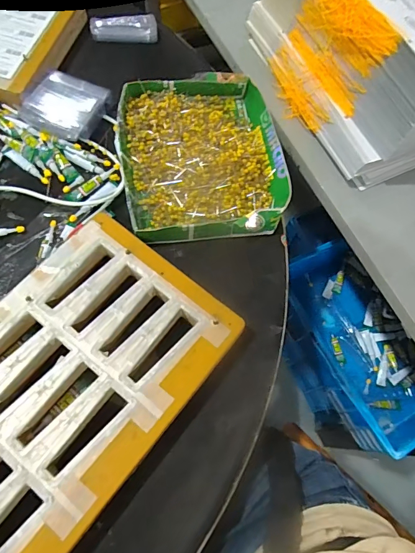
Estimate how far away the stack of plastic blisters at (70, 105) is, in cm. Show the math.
Edge pixels: (27, 95), (99, 122)
Real size: about 11.3 cm
Size in pixels = sqrt((99 - 27)^2 + (122 - 95)^2) = 77 px
Focal length: about 380 px
Distance from the camera = focal length * real size / size in pixels = 380 * 11.3 / 77 = 55.8 cm
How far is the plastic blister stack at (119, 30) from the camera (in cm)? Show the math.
Edge pixels: (90, 32), (157, 28)
Real size: about 11.6 cm
Size in pixels = sqrt((157 - 90)^2 + (32 - 28)^2) = 67 px
Distance from the camera = focal length * real size / size in pixels = 380 * 11.6 / 67 = 65.8 cm
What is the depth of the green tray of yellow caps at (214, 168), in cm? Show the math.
Edge pixels: (118, 158), (284, 158)
Real size: about 23.7 cm
Size in pixels = 284 - 118 = 166 px
Distance from the camera = focal length * real size / size in pixels = 380 * 23.7 / 166 = 54.3 cm
